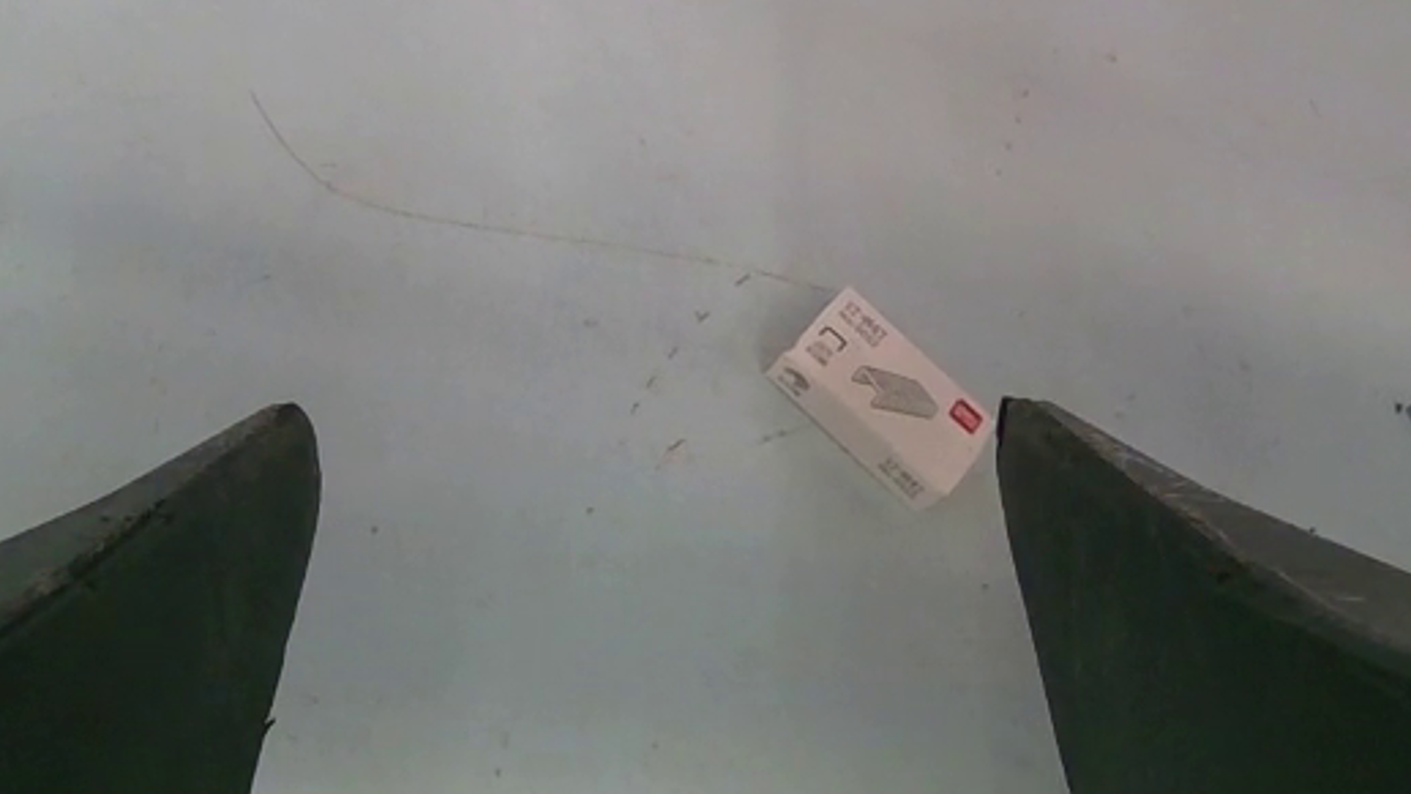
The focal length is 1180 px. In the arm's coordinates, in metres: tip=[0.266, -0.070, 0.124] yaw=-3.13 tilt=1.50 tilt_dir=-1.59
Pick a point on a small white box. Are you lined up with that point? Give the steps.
Small white box: pixel (869, 386)
Where the gripper would land, going straight down: (465, 696)
Gap right in the picture: about 0.093 m
Gap up in the picture: about 0.082 m
Picture right, in the arm's axes = (cos(yaw), sin(yaw)) = (cos(-3.13), sin(-3.13)) = (-1.000, -0.012)
Picture up, in the arm's axes = (-sin(yaw), cos(yaw)) = (0.012, -1.000)
Move = gap right * picture right + gap up * picture up = 0.093 * (-1.000, -0.012) + 0.082 * (0.012, -1.000) = (-0.092, -0.083) m
New position = tip + move = (0.266, -0.070) + (-0.092, -0.083) = (0.174, -0.153) m
Distance to move = sqrt((-0.092)^2 + (-0.083)^2) = 0.124 m
Lined up (within 0.02 m)? 0.124 >= 0.02, so no
